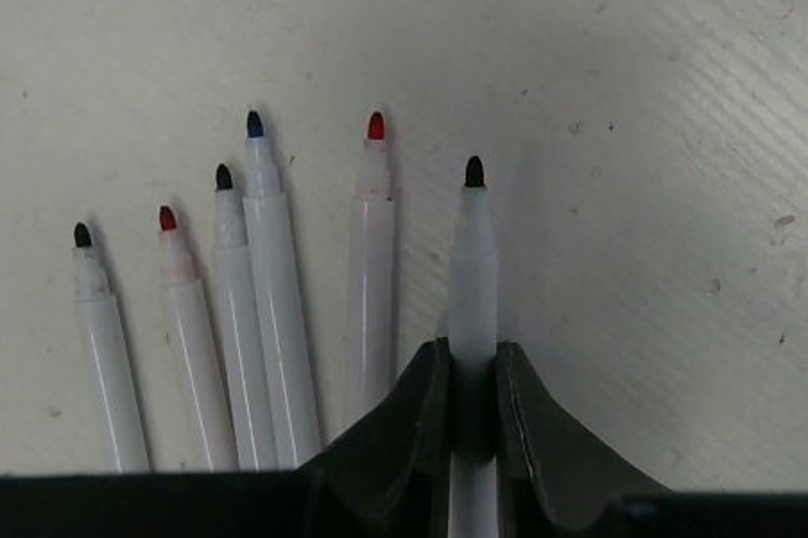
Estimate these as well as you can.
**How far forward is the pen at 95,305, measured from the fingertips along where the gripper points? (in millimeters) No need to be exact. Number only.**
10

**Sideways distance, fingertips to the pen at 95,305? (in millimeters) No need to be exact.**
left: 87

